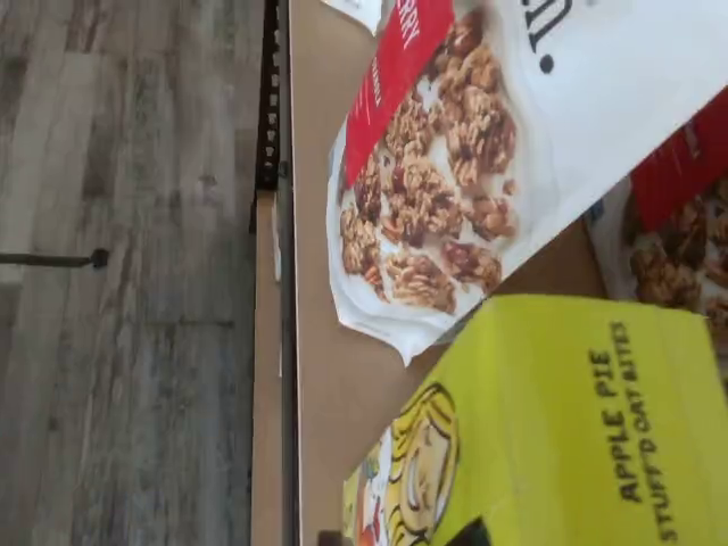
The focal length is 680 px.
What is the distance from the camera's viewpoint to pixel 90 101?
1249 mm

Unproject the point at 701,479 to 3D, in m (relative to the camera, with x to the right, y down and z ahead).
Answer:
(0.059, 0.035, 0.124)

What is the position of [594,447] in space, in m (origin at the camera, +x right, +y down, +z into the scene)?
(0.039, 0.029, 0.123)

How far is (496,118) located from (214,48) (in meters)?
1.303

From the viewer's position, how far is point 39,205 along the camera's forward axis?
112.4cm

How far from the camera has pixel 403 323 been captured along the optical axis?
274 millimetres

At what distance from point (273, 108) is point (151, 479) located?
53.7 cm

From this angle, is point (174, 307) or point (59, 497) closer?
point (59, 497)

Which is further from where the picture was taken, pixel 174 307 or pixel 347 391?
pixel 174 307

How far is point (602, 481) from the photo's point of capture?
0.120 meters

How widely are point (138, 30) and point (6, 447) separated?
84.2cm

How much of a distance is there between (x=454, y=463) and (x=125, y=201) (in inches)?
43.68

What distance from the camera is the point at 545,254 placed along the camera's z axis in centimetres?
33.1

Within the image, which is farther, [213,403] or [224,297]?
[224,297]

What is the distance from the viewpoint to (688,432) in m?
0.129

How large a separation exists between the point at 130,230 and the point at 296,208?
882 millimetres

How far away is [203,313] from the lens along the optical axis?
1.076m

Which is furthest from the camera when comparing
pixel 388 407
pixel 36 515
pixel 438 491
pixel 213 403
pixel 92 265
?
pixel 92 265

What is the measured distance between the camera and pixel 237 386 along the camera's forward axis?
1.026 meters

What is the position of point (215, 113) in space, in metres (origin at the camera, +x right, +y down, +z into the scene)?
(-0.295, -0.322, 1.287)

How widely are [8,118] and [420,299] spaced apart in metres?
1.186

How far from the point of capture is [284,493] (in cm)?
29.1

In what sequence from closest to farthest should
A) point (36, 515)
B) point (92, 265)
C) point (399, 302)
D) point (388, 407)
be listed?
point (399, 302) → point (388, 407) → point (36, 515) → point (92, 265)
